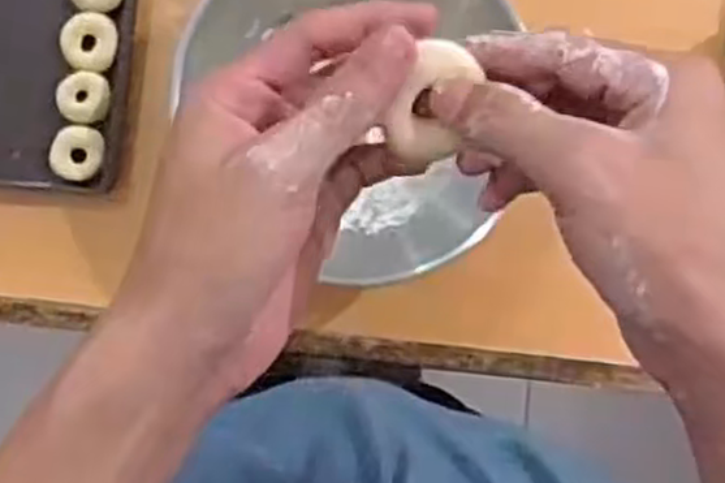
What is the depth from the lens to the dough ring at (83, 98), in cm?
65.2
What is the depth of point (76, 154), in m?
0.646
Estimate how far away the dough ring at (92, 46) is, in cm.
66.0
